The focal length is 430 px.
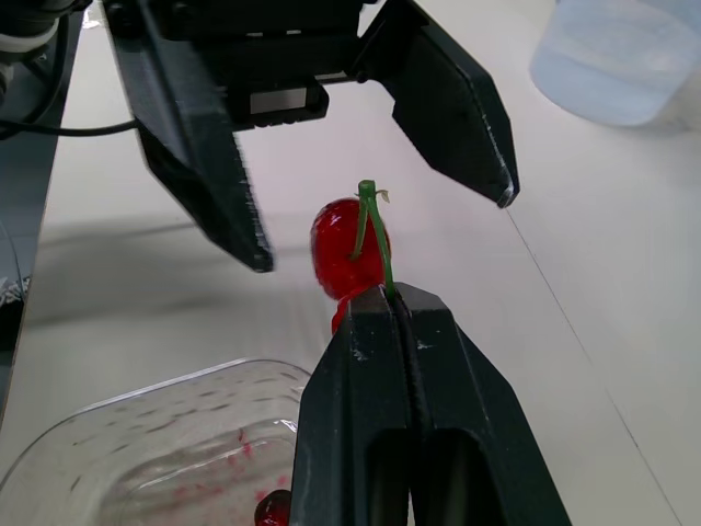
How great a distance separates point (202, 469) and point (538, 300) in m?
0.260

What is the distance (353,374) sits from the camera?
63 millimetres

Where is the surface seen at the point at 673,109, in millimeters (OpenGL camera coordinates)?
(377, 180, -499)

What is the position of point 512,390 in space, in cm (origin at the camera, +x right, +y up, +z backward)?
(2.4, -1.9, -6.5)

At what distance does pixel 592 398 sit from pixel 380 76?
0.263 meters

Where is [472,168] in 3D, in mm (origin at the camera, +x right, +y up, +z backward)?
(30, 24, -108)

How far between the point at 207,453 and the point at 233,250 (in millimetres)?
211

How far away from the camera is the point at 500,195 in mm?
101

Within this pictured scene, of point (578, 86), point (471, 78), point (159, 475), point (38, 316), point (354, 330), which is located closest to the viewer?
point (354, 330)

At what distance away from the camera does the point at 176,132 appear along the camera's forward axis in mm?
83

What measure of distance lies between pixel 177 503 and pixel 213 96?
0.234 metres

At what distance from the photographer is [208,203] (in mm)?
82

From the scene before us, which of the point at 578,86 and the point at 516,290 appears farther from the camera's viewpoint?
the point at 578,86

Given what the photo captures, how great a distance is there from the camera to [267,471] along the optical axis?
0.247 m

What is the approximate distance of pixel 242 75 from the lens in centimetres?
11.8

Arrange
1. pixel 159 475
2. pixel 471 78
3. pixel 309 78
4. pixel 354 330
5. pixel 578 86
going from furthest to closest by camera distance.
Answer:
1. pixel 578 86
2. pixel 159 475
3. pixel 309 78
4. pixel 471 78
5. pixel 354 330

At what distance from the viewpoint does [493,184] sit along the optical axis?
103 millimetres

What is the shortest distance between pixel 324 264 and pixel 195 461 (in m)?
0.189

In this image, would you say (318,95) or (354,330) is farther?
(318,95)

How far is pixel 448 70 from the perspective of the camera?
110 millimetres

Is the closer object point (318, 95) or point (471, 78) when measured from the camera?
point (471, 78)

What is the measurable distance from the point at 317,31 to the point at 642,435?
1.013ft

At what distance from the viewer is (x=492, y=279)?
1.104 feet
